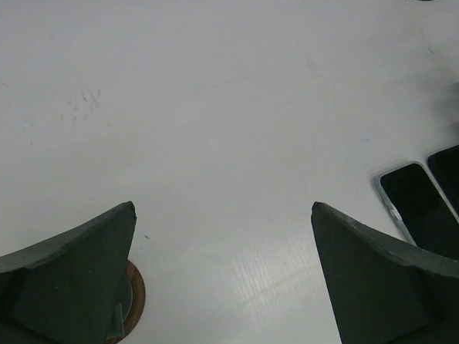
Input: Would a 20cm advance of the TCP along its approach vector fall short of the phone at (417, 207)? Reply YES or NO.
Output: NO.
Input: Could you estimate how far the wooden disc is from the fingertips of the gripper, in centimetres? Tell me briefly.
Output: The gap is 22.3cm.
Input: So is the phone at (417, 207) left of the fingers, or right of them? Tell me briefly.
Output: Looks like right.
